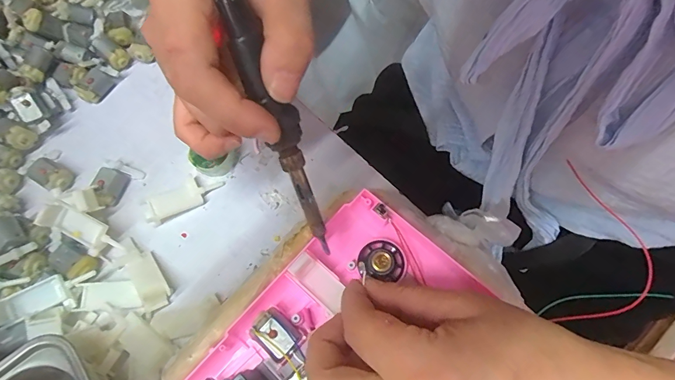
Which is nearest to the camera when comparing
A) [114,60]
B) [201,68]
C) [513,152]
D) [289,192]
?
[201,68]

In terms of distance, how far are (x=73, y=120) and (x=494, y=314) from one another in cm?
35.0

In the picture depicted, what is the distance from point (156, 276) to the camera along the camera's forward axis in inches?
10.35

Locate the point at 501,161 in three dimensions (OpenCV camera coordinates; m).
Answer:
(0.108, -0.019, 0.250)

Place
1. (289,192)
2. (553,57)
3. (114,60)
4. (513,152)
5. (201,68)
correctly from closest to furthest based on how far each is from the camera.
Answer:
(201,68), (553,57), (513,152), (289,192), (114,60)

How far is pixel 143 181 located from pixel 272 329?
0.17m

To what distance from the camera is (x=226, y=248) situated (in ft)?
0.92

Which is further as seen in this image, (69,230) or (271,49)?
(69,230)

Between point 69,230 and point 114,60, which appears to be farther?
point 114,60

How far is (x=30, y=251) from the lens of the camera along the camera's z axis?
0.26m

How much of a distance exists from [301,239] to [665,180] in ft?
0.65

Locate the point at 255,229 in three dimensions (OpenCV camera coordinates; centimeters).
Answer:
(-6.1, 2.9, 28.4)

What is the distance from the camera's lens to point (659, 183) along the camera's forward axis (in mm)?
200

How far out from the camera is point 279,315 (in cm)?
21.5

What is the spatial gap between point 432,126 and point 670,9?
8.04 inches

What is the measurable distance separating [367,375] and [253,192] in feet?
0.56

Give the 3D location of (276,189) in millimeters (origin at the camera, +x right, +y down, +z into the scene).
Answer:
(-47, -1, 295)

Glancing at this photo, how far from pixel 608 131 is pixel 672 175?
0.04 metres

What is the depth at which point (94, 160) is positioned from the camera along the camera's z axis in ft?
1.01

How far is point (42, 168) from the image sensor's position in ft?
0.94

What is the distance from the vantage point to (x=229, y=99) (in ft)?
0.53

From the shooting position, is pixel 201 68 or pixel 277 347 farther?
pixel 277 347

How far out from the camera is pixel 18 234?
0.839ft
